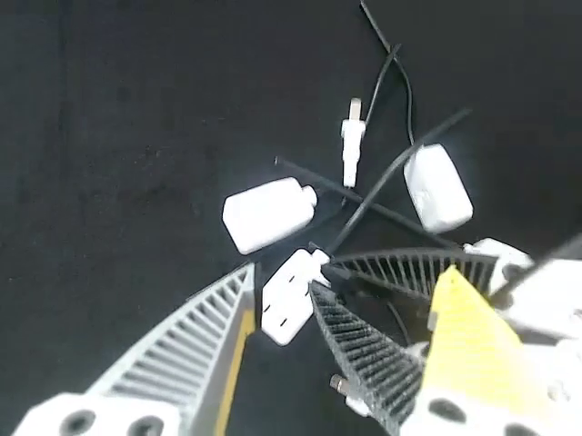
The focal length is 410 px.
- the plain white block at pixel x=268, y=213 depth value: 24.5 cm
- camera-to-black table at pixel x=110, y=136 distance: 27.3 cm
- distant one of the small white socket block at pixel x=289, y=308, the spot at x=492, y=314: The small white socket block at pixel x=289, y=308
